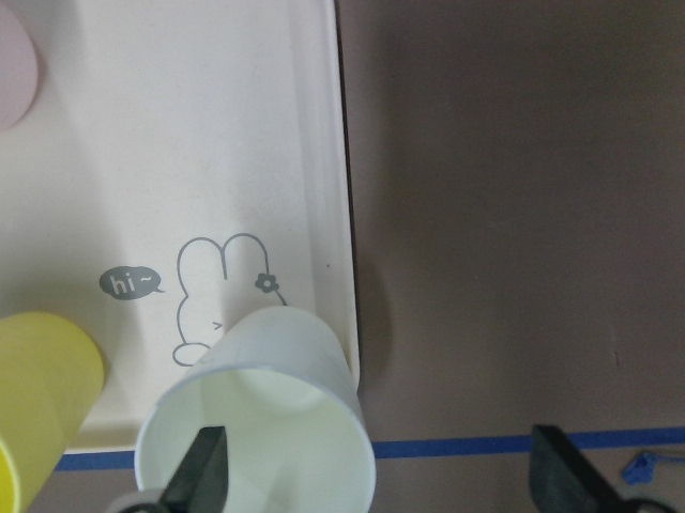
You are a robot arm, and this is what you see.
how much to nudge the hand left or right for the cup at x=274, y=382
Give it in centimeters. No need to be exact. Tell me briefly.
About 5 centimetres to the left.
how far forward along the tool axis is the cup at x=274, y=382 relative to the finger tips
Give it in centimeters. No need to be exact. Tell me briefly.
About 8 centimetres along the axis.
